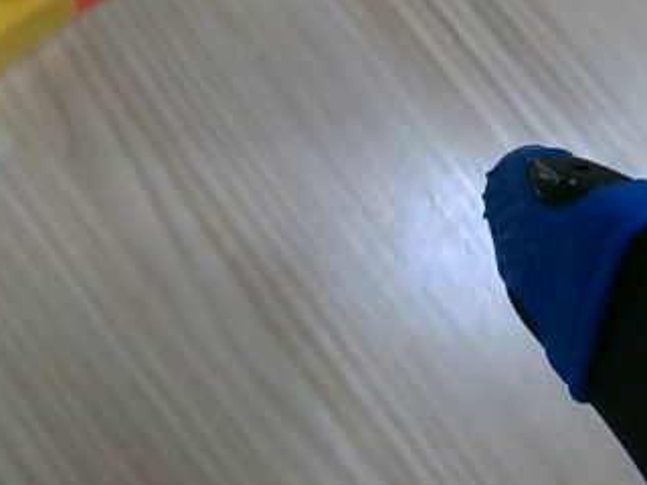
Q: Report the depth value at the point at column 466, row 281. Give it in cm.
A: 19.9 cm.
Q: Is it more than 10 cm from the camera to the point at column 591, row 3?
A: Yes.
Q: Depth of the point at column 87, row 326 from the viewer, in cm?
A: 18.4 cm.
Q: the camera and the point at column 261, row 251 less than 40 cm apart?
A: Yes.
Q: How far away from the viewer does the point at column 296, row 459 sit, in cm?
A: 18.9 cm.
Q: 8.1 cm — is the point at column 429, row 431 closer than that to the camera?
A: No.
